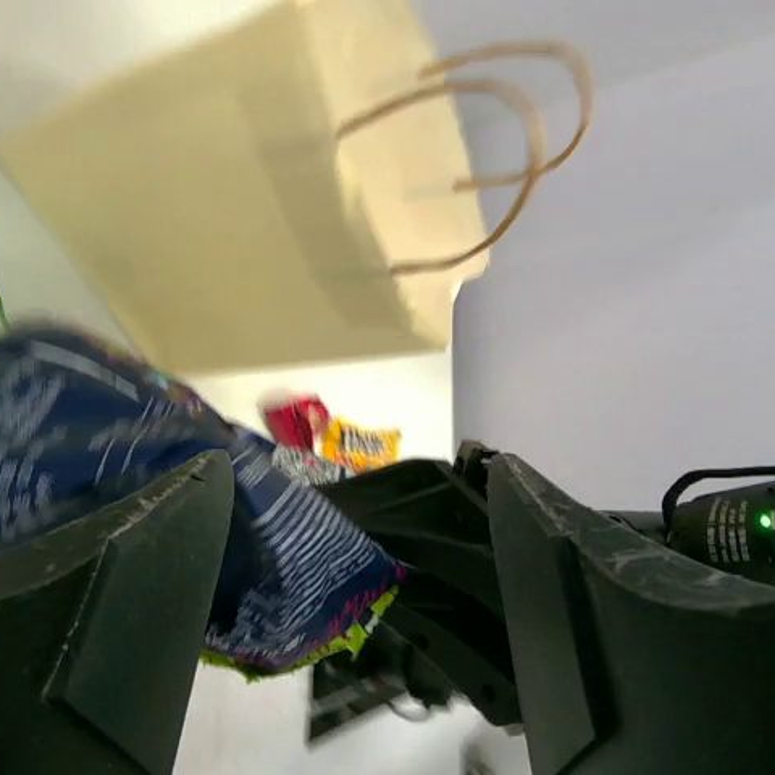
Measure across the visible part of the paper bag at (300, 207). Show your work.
Physical size ≈ 18.9 cm
Edge pixels: (220, 33), (369, 354)
Size in pixels = √((369 - 220)² + (354 - 33)²) = 354 px
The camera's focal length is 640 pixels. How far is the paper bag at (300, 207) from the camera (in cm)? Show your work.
Distance from the camera = focal length · physical size / size in pixels = 640 · 18.9 / 354 = 34.2 cm
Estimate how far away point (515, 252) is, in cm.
100.2
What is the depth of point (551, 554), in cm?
9.4
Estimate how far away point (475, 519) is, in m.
0.26
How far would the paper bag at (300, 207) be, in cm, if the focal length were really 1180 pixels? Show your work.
Distance from the camera = focal length · physical size / size in pixels = 1180 · 18.9 / 354 = 63.0 cm
